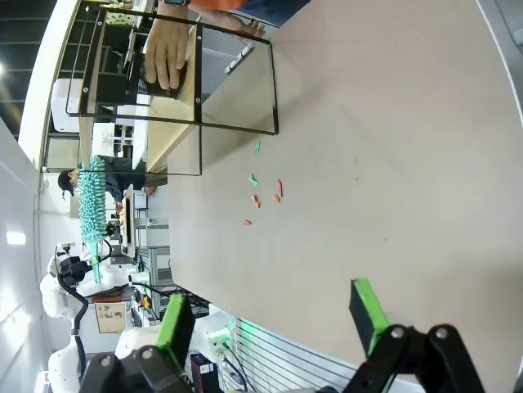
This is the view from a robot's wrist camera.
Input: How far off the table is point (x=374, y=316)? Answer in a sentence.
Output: It's 21.3 cm up.
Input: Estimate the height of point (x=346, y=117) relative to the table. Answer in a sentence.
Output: Its height is 0.0 cm.
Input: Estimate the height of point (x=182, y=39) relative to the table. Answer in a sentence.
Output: It's 18.6 cm up.
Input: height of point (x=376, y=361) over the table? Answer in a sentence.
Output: Its height is 23.4 cm.
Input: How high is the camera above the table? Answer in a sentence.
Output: The camera is at 30.8 cm.
